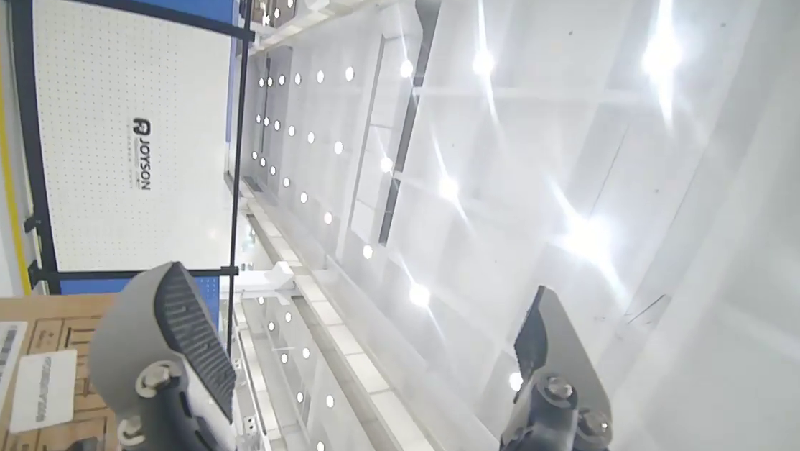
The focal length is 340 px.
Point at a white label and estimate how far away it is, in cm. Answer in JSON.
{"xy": [44, 389], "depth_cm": 18.8}
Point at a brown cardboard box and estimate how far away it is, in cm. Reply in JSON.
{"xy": [59, 323], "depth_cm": 21.9}
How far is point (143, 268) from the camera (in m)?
2.238
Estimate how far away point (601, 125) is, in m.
3.271
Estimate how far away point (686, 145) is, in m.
2.730
